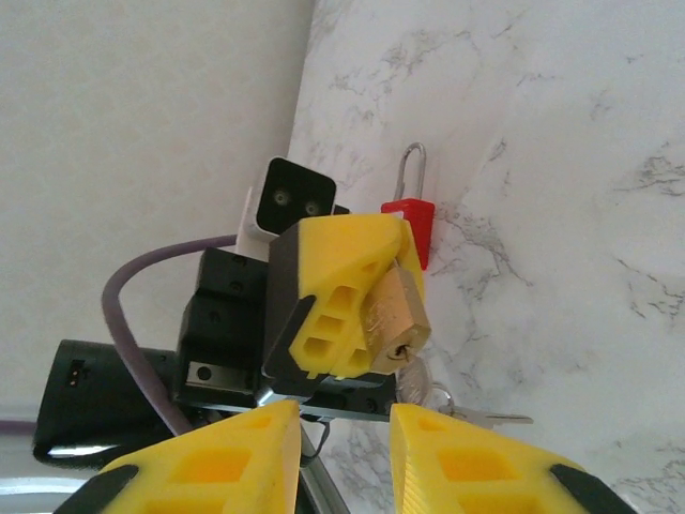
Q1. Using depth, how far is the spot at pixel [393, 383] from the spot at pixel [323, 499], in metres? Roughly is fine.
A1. 0.24

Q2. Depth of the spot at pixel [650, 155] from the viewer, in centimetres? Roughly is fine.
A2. 16

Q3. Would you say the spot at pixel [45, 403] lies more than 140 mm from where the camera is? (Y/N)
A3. Y

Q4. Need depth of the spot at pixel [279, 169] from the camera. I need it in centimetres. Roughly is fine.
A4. 22

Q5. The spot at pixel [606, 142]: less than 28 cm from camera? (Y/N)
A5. Y

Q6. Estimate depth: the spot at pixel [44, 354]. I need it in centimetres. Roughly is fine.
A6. 63

